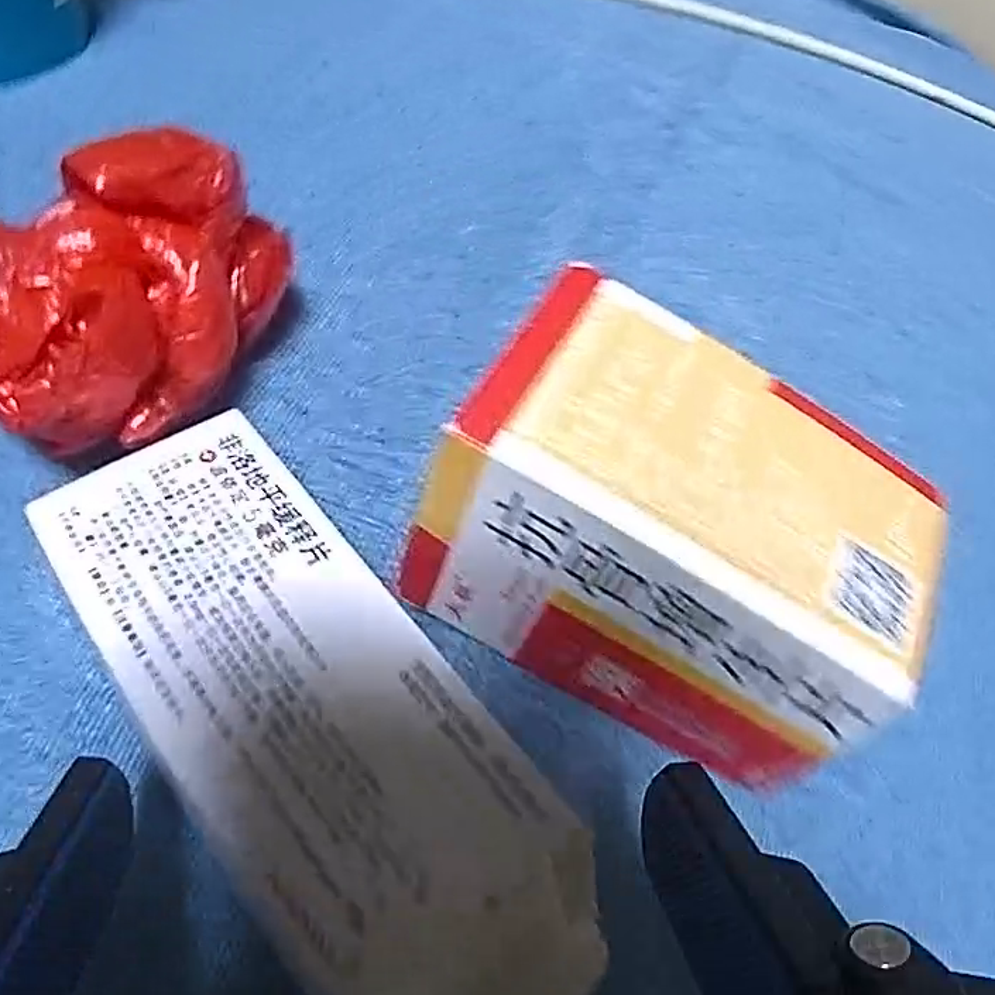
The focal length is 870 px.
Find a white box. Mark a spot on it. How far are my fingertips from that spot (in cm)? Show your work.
Where the fingertips would meet: at (381, 774), depth ≈ 12.9 cm
White box: at (306, 713), depth ≈ 12.8 cm
Ahead = object depth - fingertip depth = 12.8 - 12.9 = -0.1 cm
Right of the fingertips ≈ -1.1 cm
Down from the fingertips ≈ -1.0 cm
Straight-line distance = sqrt(ahead^2 + right^2 + down^2) = sqrt((-0.1)^2 + (-1.1)^2 + (-1.0)^2) = 1.5 cm
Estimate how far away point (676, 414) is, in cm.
12.6
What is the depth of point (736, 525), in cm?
11.7
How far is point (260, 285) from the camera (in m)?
0.172
